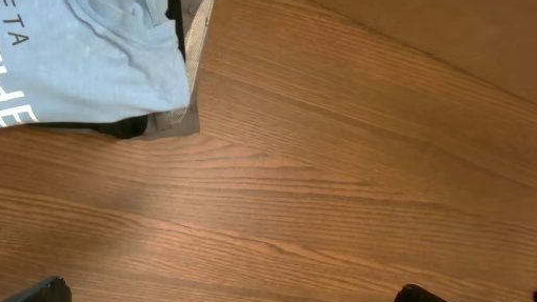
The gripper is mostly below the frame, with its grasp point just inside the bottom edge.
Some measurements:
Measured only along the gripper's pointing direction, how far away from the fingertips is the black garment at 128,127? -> approximately 0.292m
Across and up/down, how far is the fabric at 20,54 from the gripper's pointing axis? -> 0.187m left; 0.037m up
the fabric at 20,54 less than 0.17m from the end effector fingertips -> no
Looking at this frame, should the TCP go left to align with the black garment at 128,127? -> yes
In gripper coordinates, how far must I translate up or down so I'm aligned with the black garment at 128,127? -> 0.047m down
